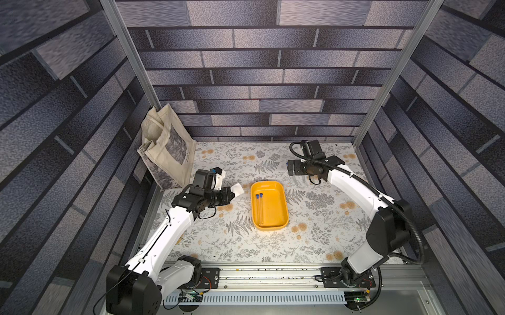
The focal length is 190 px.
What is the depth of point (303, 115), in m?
1.13
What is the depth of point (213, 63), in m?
0.89
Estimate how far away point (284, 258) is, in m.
0.81
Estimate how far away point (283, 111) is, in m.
1.11
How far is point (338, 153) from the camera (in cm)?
118.8
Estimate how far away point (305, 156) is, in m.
0.71
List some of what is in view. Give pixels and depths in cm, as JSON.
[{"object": "aluminium base rail", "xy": [254, 279], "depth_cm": 76.6}, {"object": "beige canvas tote bag", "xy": [167, 149], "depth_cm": 92.2}]
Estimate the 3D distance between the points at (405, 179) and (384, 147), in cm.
21.5
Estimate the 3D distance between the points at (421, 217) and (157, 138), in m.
1.17
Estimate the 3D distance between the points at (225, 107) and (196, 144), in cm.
32.7
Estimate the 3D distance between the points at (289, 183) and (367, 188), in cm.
54.6
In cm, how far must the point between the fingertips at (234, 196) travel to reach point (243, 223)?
18.0
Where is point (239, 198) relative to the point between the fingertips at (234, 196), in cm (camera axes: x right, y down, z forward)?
0.7, 4.5, 18.0
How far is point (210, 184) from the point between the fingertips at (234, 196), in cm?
18.8
